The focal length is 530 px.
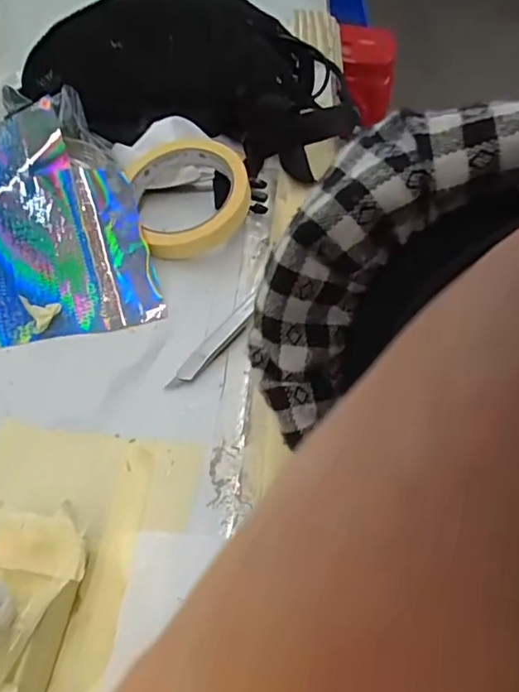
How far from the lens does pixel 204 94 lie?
49.5 cm

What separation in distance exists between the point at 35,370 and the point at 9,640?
0.520ft

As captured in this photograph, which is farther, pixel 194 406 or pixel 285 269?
pixel 194 406

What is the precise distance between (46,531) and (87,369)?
12.1cm

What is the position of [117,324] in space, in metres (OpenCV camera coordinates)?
(-0.089, -0.012, 0.331)

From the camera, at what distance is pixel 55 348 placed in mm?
315

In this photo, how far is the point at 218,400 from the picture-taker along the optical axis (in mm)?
299

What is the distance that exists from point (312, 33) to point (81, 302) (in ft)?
1.84

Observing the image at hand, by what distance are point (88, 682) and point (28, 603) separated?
0.04 metres

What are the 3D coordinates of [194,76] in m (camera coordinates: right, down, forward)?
(-0.059, -0.237, 0.489)

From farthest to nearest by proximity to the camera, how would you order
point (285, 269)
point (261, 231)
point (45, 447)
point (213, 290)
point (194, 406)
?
point (261, 231) > point (213, 290) > point (194, 406) > point (45, 447) > point (285, 269)

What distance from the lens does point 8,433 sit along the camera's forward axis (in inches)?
10.68

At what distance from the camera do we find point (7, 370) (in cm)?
30.1

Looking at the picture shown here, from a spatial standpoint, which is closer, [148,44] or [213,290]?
[213,290]

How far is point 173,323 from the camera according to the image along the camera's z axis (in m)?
0.34

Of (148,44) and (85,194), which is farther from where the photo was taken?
(148,44)

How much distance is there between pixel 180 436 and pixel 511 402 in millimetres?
226

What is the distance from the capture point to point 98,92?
1.744 feet

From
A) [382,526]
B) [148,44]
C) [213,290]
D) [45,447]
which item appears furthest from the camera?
[148,44]

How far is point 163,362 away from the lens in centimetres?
31.5

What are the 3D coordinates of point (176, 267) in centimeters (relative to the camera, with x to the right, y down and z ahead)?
(-5.9, -5.3, 37.5)

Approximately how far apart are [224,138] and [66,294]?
0.26 m

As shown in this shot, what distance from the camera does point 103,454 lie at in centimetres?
26.7
